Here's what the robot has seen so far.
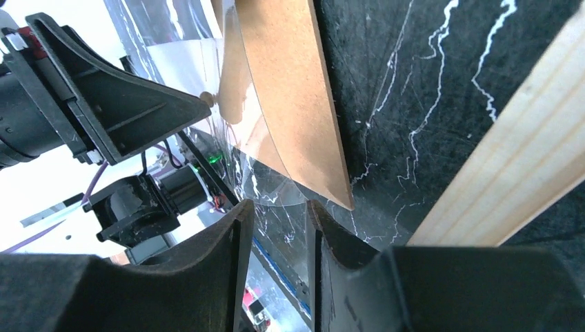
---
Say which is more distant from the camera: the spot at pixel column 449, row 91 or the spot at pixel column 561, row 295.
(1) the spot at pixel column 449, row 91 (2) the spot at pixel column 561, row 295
(1) the spot at pixel column 449, row 91
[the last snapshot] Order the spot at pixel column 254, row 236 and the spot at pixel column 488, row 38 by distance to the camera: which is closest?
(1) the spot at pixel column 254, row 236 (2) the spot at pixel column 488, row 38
(2) the spot at pixel column 488, row 38
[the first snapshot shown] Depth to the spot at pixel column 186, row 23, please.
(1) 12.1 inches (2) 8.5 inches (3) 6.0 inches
(2) 8.5 inches
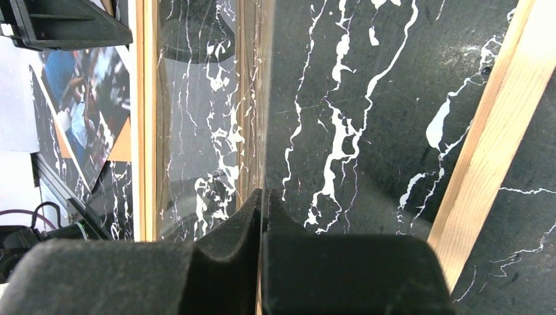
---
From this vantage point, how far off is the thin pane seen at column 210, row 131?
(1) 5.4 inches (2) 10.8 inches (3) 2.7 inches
(2) 10.8 inches
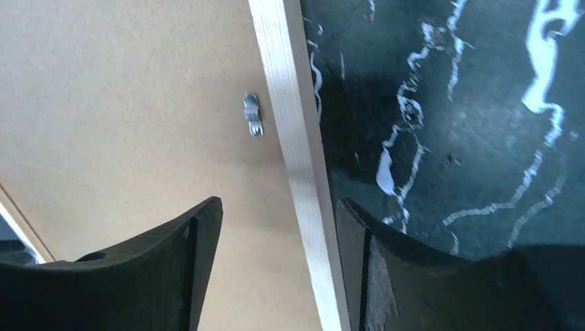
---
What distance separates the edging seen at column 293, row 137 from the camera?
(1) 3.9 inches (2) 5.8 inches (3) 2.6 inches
(2) 5.8 inches
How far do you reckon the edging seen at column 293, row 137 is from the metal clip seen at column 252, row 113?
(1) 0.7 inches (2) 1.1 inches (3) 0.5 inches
(2) 1.1 inches
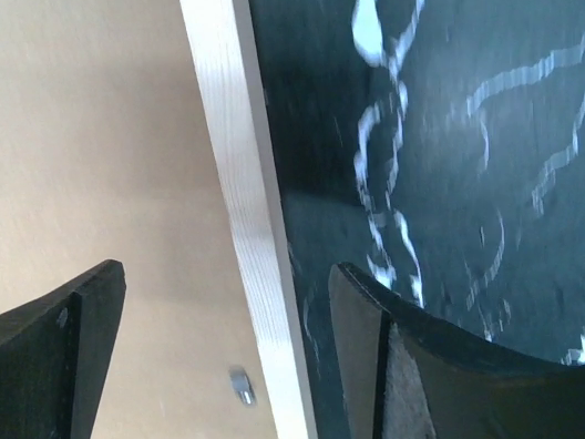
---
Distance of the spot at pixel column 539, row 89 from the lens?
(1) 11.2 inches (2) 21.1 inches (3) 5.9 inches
(3) 5.9 inches
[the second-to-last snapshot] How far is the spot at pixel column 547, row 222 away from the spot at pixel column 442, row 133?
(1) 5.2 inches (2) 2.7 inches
(2) 2.7 inches
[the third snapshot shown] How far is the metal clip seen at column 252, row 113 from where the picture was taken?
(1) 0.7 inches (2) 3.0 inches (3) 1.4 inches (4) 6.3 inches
(4) 6.3 inches
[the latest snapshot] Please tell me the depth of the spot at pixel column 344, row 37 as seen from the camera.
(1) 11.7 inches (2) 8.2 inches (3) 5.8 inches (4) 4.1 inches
(3) 5.8 inches
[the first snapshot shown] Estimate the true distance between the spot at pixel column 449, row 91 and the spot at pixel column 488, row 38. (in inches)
0.7 inches
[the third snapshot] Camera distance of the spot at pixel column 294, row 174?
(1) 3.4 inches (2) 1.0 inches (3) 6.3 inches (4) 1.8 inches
(3) 6.3 inches
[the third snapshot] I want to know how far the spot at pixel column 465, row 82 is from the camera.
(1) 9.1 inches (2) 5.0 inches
(2) 5.0 inches
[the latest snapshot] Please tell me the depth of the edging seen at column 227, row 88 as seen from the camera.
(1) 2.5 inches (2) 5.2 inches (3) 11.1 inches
(2) 5.2 inches
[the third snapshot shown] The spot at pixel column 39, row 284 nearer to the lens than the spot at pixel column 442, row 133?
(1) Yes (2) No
(1) Yes
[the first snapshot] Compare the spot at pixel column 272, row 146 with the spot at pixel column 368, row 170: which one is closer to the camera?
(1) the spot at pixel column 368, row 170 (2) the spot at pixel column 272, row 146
(1) the spot at pixel column 368, row 170
